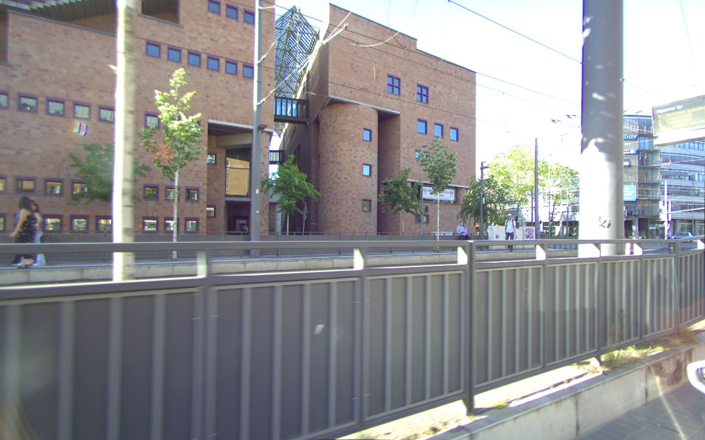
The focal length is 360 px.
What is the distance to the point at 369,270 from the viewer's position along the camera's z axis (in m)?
11.3

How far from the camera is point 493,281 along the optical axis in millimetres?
6575

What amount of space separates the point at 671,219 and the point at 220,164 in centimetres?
9229

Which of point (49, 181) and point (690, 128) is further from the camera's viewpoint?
point (49, 181)

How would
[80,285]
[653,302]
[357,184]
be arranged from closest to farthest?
[653,302] < [80,285] < [357,184]

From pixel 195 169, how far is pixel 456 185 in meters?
29.7

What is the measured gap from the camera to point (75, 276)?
895 cm

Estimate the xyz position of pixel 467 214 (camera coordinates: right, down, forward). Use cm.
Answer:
(1179, -84, 3779)

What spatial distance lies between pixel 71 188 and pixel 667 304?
86.7 ft

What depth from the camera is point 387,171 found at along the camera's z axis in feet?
127

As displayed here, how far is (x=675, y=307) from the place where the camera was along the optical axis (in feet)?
11.7

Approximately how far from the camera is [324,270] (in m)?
11.1

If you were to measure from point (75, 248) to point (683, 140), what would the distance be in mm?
15802

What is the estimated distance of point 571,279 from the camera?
2637mm

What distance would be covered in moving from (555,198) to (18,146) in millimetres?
78295

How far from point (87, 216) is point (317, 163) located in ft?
64.9

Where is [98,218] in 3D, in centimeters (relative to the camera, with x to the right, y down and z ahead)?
(-1549, -24, 2181)

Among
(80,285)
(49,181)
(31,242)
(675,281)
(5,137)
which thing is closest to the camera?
(675,281)

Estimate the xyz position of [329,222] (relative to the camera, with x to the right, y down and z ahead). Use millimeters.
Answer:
(-2439, -49, 34574)

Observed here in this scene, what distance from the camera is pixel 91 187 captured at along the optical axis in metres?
18.8

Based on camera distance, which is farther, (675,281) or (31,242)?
(31,242)

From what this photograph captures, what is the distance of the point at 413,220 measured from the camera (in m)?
38.4

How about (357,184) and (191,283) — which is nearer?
(191,283)
